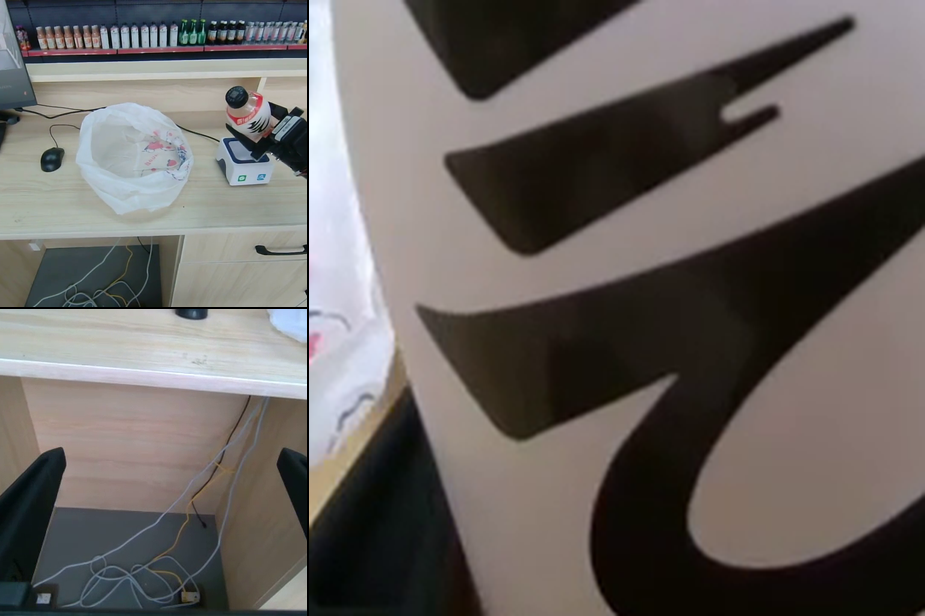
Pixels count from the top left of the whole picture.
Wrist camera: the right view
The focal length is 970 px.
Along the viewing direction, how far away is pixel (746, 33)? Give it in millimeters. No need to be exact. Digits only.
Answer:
53
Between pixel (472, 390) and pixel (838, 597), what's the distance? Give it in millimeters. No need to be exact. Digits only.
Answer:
30
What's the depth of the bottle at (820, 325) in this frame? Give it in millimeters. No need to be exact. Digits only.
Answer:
58
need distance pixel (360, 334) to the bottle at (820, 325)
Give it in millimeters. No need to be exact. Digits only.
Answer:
260
